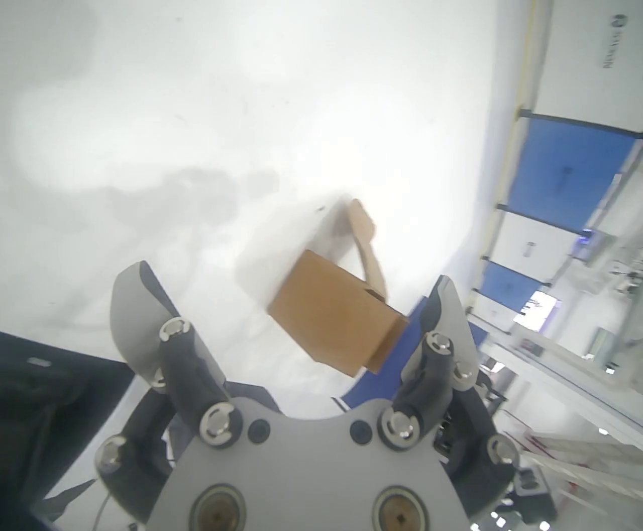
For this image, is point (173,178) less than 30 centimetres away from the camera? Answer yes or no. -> yes
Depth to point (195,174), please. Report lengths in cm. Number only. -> 15.6
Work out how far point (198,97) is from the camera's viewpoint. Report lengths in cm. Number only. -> 13.7
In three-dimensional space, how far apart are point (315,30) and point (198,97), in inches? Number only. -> 3.9
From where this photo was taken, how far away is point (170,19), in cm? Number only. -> 11.2
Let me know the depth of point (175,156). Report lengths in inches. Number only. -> 5.7
